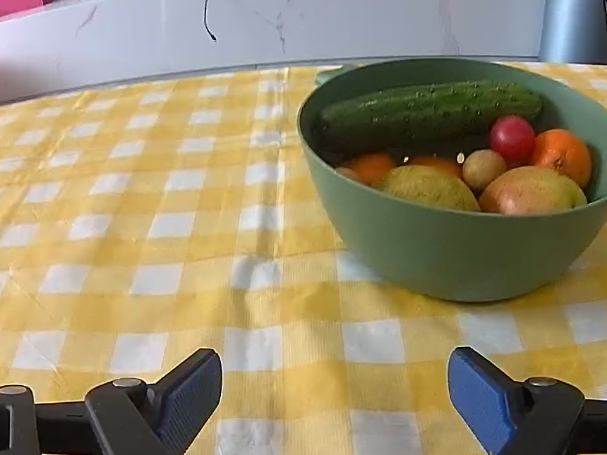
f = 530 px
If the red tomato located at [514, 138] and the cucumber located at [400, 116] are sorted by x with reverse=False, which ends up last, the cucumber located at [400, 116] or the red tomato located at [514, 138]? the red tomato
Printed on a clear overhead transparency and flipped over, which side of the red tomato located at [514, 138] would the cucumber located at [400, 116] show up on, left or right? right
